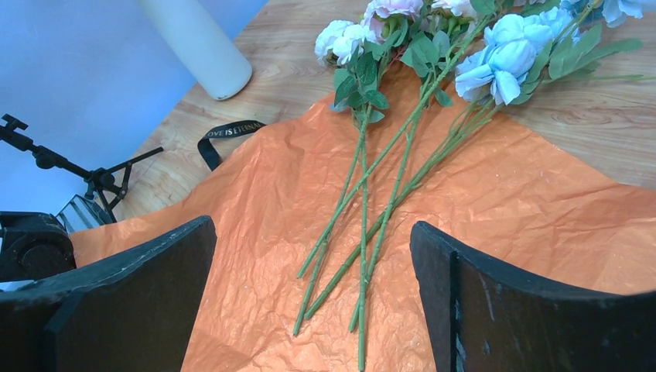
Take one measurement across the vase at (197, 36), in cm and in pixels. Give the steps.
True span ≈ 8.7 cm
Edge pixels: (176, 54), (216, 22)
Span in the image = sqrt((216 - 176)^2 + (54 - 22)^2) = 51 px
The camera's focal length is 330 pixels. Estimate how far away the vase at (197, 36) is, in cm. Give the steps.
Distance from the camera = focal length * true span / span in the image = 330 * 8.7 / 51 = 56.3 cm
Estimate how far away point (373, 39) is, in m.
0.45
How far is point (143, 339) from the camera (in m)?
0.09
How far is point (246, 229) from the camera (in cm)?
41.2
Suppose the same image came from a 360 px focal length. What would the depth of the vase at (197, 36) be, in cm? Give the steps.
Distance from the camera = focal length * true span / span in the image = 360 * 8.7 / 51 = 61.4 cm
